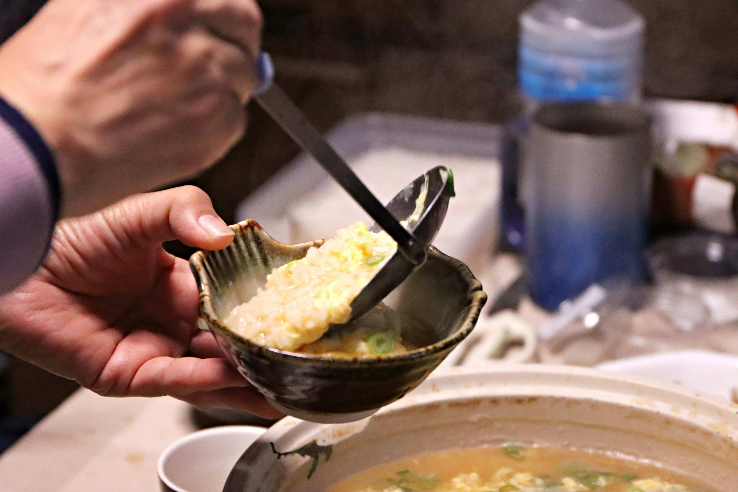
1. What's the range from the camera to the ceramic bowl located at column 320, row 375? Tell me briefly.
Looks like 21.9 inches.
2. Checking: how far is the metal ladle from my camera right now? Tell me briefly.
About 21.9 inches.
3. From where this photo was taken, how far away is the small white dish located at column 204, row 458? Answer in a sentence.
It's about 27.7 inches away.
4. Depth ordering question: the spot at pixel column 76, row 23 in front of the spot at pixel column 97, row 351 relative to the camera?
yes
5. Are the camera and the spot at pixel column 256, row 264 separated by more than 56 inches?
no
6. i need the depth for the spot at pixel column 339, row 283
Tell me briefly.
Around 23.2 inches.
